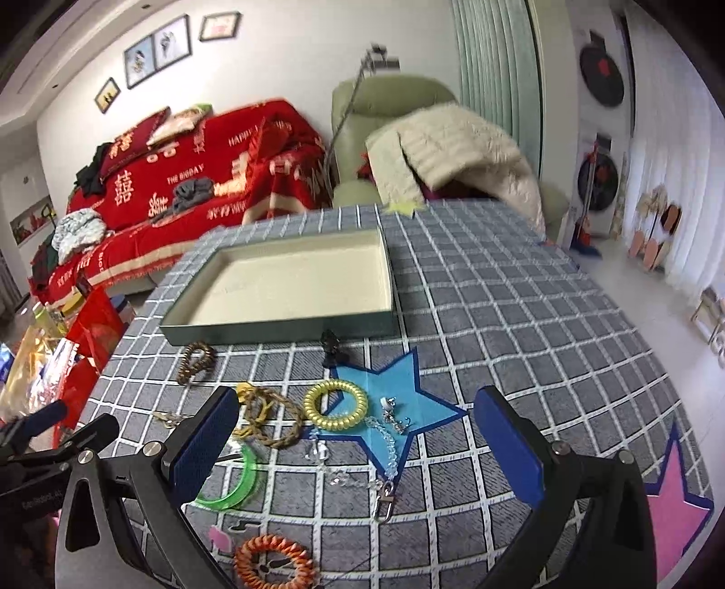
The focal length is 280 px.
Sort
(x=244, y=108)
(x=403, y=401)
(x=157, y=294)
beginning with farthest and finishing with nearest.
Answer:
(x=244, y=108)
(x=157, y=294)
(x=403, y=401)

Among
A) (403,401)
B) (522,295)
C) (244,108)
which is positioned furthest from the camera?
(244,108)

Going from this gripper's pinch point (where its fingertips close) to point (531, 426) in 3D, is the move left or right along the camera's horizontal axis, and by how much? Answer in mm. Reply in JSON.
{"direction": "right", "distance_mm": 56}

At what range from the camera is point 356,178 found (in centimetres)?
114.1

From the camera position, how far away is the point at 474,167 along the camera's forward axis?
676 millimetres

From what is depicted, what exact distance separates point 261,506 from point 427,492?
0.125 meters

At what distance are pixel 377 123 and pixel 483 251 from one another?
1155 mm

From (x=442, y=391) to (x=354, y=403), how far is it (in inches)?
3.09

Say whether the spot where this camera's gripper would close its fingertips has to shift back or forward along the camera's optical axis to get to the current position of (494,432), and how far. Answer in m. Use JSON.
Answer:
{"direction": "back", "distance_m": 0.046}

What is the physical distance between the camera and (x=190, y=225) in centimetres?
112.8

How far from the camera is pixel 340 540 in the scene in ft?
0.467

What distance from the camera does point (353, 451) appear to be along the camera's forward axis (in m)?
0.199

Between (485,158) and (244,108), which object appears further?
(244,108)

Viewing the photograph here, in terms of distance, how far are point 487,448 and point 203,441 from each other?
199 mm

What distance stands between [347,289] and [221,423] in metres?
0.288

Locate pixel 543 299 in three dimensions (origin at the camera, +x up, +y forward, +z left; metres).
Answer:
(0.014, 0.307, -0.249)

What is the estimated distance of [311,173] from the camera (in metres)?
1.162

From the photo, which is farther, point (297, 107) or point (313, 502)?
point (297, 107)

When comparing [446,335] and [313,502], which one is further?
[446,335]

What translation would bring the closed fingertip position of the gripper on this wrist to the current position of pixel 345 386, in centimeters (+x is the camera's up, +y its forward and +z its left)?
(-3.2, 11.3, 0.9)

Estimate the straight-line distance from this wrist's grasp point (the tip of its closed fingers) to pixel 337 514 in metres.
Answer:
0.113

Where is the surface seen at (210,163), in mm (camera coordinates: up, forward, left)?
(937, 1439, 929)

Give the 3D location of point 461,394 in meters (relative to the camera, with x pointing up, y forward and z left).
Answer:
(-0.075, 0.226, -0.094)

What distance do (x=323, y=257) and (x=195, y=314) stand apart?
0.218 m

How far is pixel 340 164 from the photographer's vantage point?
1.205 metres

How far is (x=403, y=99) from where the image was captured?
1152 mm

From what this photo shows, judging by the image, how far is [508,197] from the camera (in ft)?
2.427
